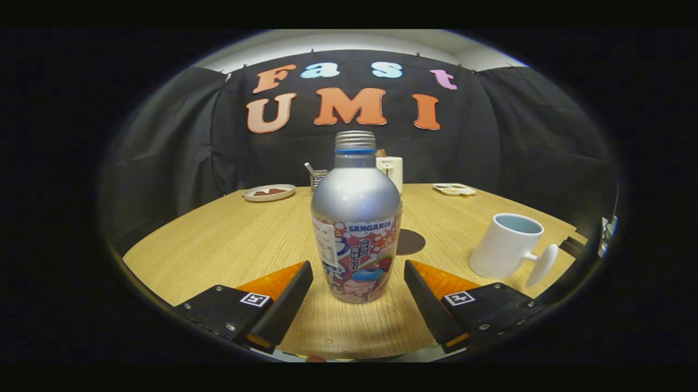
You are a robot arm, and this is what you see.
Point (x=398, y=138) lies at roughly 70.8cm from the camera.
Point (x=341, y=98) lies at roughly 64.6cm from the camera.
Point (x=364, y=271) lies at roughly 12.0cm from the camera.
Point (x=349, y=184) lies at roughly 10.6cm from the camera.
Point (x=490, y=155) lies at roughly 69.8cm from the camera.
